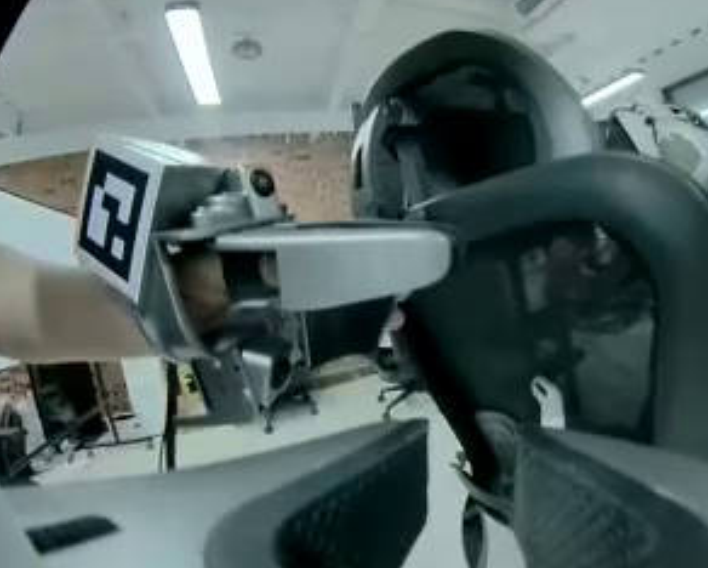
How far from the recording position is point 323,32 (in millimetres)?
2655

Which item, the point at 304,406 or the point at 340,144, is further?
the point at 340,144

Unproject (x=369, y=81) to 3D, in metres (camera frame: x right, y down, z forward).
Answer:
(0.072, -2.072, 3.475)

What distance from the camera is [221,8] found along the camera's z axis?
7.373 feet

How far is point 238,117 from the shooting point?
11.697 feet

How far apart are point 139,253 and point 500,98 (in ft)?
0.937

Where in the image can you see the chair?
(573, 251)

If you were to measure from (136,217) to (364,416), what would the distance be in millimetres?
2861

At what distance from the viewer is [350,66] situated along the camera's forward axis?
287.2 centimetres

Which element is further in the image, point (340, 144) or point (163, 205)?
point (340, 144)

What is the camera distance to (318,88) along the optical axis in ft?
11.807

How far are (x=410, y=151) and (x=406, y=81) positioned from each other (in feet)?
0.228

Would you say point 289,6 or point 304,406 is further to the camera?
point 304,406

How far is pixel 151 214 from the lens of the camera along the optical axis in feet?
0.510

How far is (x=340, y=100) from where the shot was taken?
3.625 meters

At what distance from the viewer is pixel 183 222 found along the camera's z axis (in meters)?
0.173

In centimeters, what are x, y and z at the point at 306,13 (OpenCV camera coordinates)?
(-47.3, -198.3, 239.0)

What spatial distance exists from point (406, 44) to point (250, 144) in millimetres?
1789
